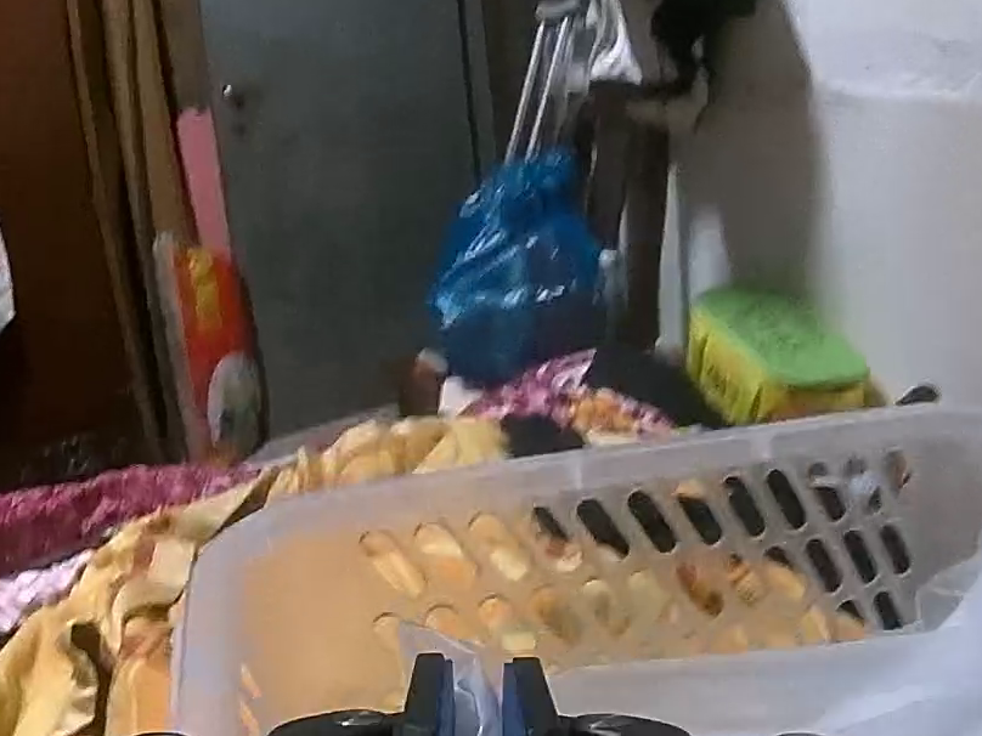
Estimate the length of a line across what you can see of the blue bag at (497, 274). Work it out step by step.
Physical span ≈ 30.8 cm
Edges: (429, 294), (598, 245)
Apparent span = sqrt((598 - 429)^2 + (294 - 245)^2) = 176 px
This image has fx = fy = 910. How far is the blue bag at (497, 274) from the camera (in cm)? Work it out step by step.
Distance from the camera = focal length * physical span / apparent span = 910 * 30.8 / 176 = 159.2 cm
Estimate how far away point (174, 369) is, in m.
2.343
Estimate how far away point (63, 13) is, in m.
1.794
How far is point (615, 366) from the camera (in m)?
1.216
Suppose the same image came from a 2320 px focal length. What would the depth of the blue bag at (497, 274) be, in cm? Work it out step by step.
Distance from the camera = focal length * physical span / apparent span = 2320 * 30.8 / 176 = 406.0 cm
